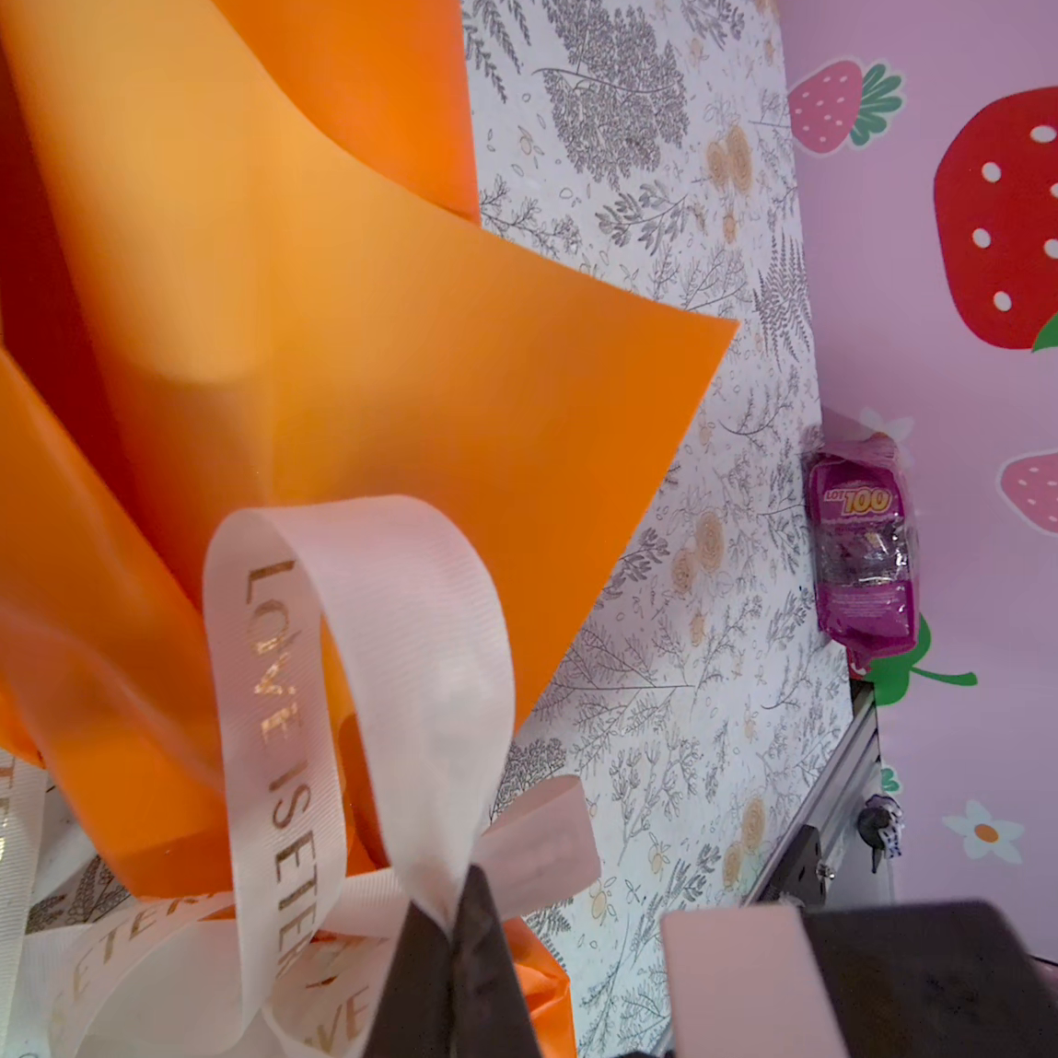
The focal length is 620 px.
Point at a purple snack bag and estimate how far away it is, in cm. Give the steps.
Pixel: (868, 614)
Opposite edges: (851, 443), (874, 658)
Apparent size = √((874 - 851)² + (658 - 443)²) = 216 px
Actual size ≈ 17.3 cm
Distance from the camera = focal length × actual size / apparent size = 620 × 17.3 / 216 = 49.7 cm
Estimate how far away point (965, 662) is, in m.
0.59
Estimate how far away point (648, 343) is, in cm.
11.9
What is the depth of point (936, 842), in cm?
64.8
